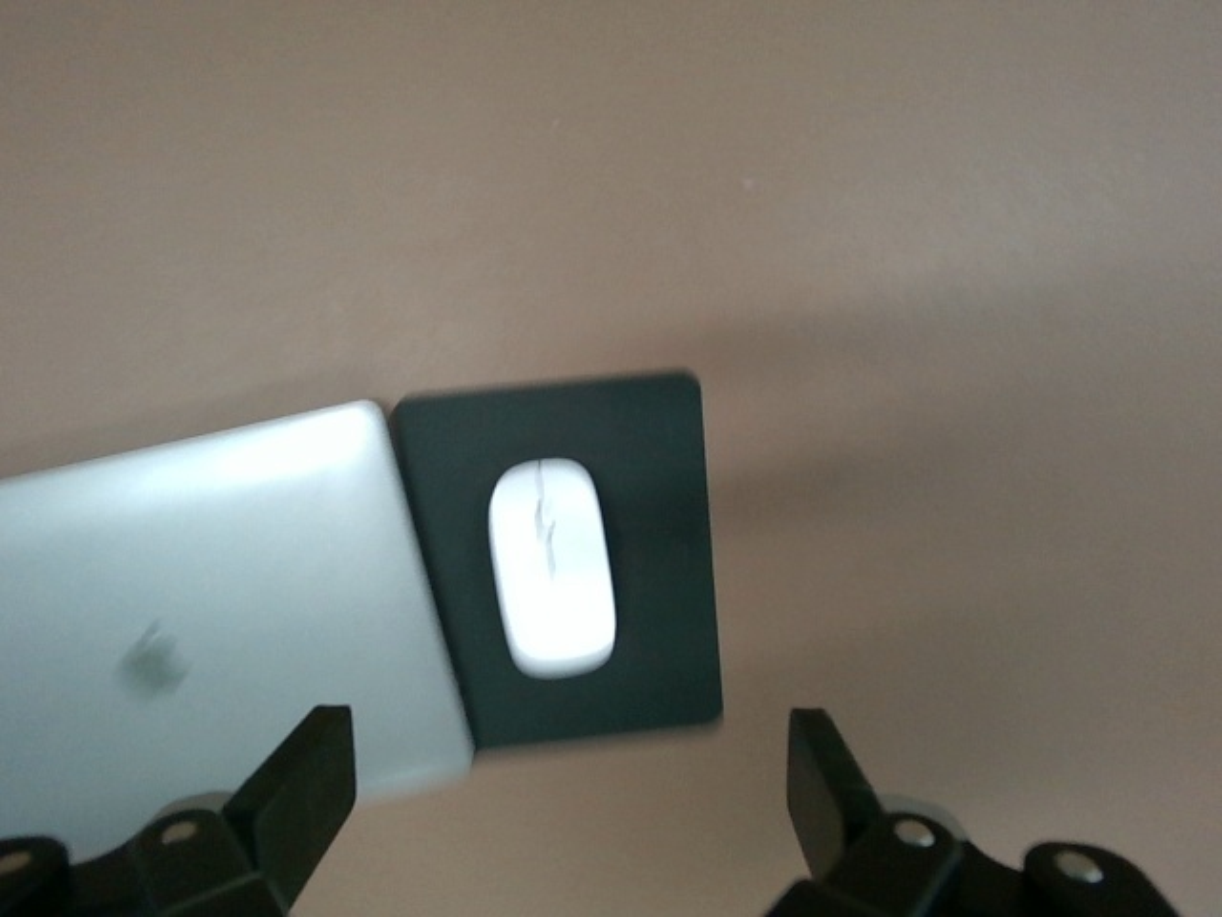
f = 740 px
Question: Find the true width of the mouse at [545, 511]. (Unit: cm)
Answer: 6.1 centimeters

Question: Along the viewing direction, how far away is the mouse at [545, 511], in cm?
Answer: 39.5 centimeters

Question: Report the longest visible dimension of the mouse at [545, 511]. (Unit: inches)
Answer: 4.8 inches

